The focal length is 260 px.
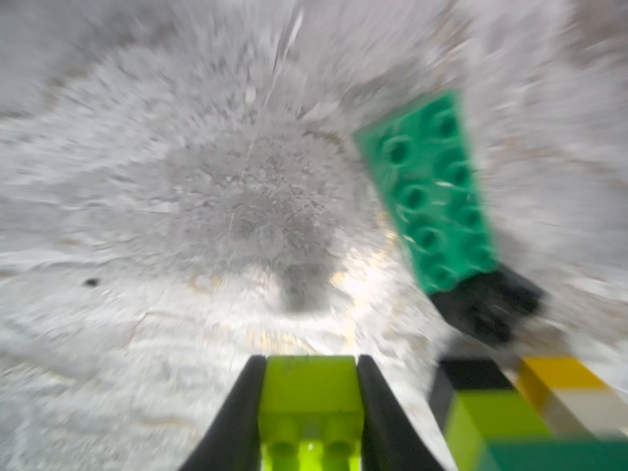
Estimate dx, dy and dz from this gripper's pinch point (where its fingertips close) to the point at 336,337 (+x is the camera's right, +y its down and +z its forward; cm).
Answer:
(1.2, 0.3, 4.1)

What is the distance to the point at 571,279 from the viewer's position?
0.132 meters

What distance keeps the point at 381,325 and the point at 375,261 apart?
0.118 feet

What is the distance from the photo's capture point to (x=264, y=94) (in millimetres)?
94

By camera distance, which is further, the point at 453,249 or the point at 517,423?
the point at 517,423

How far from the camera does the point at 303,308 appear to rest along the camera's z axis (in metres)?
0.130

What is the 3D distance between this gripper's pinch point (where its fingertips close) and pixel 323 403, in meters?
0.020

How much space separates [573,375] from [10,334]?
0.280 m

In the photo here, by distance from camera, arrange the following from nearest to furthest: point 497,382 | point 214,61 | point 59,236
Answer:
1. point 214,61
2. point 59,236
3. point 497,382

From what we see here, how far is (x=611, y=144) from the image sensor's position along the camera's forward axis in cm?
10.8

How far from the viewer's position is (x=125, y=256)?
4.52 inches

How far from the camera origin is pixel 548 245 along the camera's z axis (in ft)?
0.408

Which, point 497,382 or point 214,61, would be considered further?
point 497,382

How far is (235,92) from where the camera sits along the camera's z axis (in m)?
0.094

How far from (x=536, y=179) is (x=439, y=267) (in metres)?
0.060

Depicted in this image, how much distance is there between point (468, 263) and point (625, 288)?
4.23 inches

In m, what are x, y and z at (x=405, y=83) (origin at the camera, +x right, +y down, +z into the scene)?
(0.034, -0.053, 0.095)

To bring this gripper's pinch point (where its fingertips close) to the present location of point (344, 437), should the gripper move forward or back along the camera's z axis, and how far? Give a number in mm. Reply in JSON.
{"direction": "back", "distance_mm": 22}

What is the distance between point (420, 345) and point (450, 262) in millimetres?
63

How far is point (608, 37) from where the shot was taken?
0.093 meters

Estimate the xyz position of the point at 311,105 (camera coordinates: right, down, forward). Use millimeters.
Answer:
(-1, -45, 97)

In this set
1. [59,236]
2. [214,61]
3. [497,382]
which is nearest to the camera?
[214,61]

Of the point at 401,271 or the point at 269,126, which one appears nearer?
the point at 269,126

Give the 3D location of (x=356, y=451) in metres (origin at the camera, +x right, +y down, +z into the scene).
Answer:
(0.012, 0.056, 0.076)

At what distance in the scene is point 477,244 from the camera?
0.099 metres

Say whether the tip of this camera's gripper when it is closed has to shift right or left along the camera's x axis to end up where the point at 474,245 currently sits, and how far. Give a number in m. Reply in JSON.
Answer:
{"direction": "right", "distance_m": 0.060}

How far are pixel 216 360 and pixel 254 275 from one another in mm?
52
